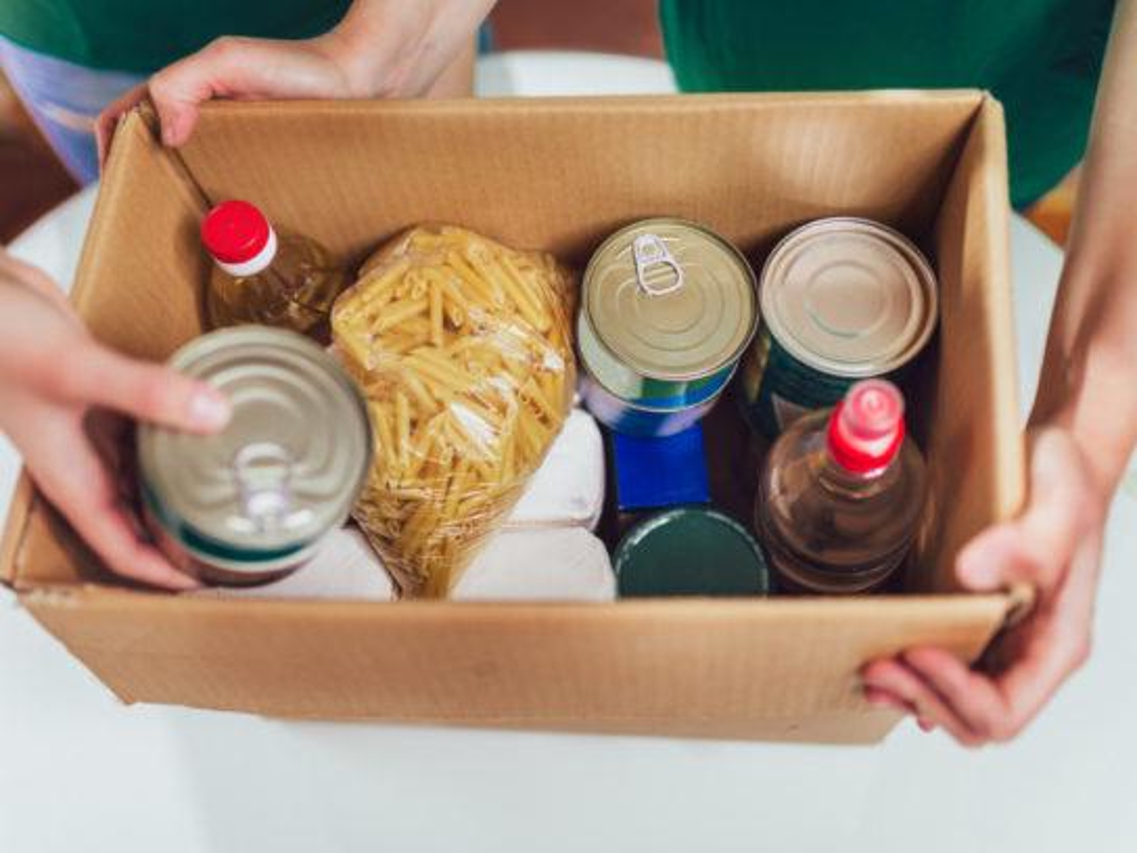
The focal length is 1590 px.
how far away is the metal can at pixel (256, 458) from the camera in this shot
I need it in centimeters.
The metal can at pixel (256, 458) sits about 54.9 centimeters away.
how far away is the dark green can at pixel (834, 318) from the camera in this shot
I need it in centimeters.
The dark green can at pixel (834, 318) sits about 69.0 centimeters away.
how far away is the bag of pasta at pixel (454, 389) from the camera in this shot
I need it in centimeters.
The bag of pasta at pixel (454, 389) sits about 67.2 centimeters away.
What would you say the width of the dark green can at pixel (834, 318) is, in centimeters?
About 7.8 centimeters, judging by the image.
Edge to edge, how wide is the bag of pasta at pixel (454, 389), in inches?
Approximately 3.8 inches.
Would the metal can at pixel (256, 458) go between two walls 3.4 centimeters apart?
nope
